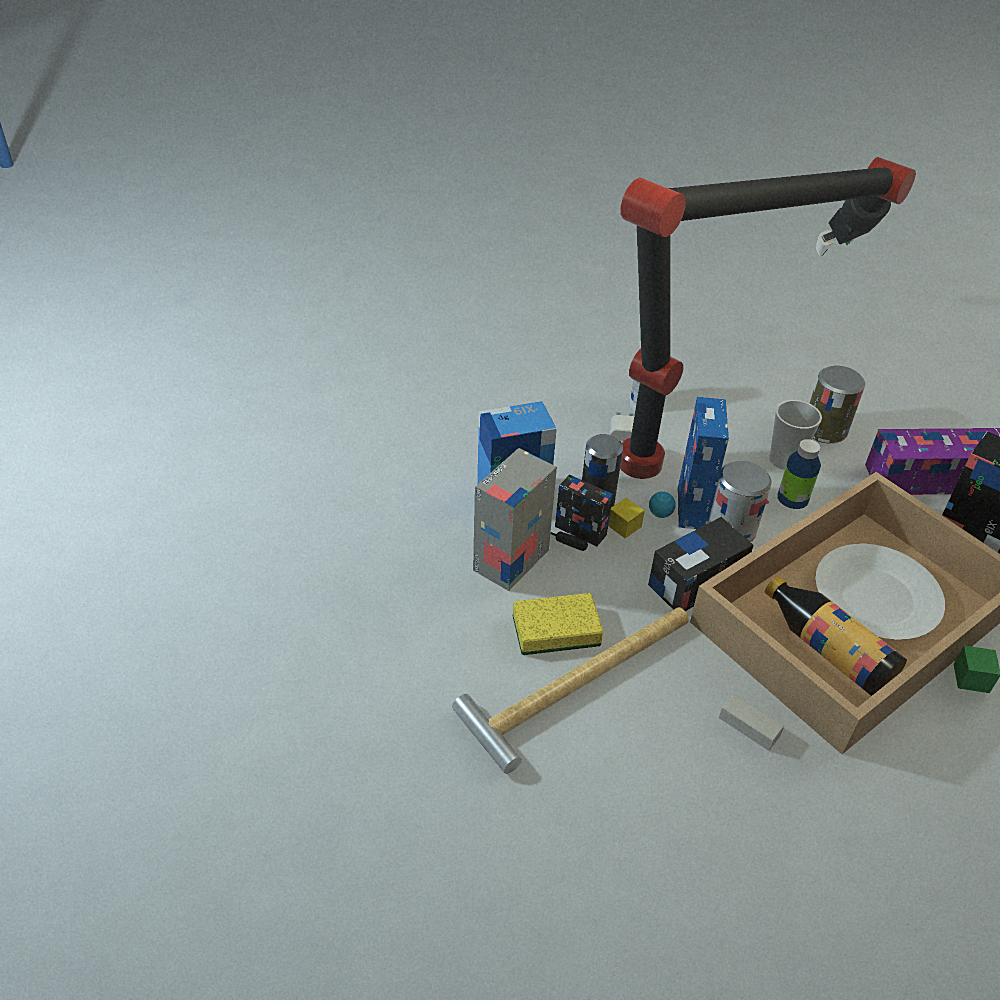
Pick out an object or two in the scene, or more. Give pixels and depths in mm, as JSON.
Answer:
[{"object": "block", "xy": [751, 722], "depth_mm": 1253}, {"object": "box", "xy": [583, 510], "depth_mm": 1460}]

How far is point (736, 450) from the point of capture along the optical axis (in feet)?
5.44

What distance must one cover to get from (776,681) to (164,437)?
3.311 feet

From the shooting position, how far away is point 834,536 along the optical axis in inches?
59.80

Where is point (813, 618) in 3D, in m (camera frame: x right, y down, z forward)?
(0.410, 0.155, 1.329)

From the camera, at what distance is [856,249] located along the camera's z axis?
7.015ft

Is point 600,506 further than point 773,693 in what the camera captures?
Yes

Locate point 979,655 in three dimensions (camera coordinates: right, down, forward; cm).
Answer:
(62.2, 20.2, 131.9)

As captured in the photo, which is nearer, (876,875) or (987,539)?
(876,875)

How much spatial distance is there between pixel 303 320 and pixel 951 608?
47.19 inches

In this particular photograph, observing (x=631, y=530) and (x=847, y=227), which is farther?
(x=847, y=227)

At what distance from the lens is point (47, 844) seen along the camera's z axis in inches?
44.61

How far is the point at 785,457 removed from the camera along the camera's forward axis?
1.61 metres

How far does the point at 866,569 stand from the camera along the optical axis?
1467 millimetres

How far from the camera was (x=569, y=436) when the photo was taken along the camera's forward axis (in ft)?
5.48

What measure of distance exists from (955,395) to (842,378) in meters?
0.30

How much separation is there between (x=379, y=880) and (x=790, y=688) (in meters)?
0.55

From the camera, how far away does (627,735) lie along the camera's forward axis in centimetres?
126.1
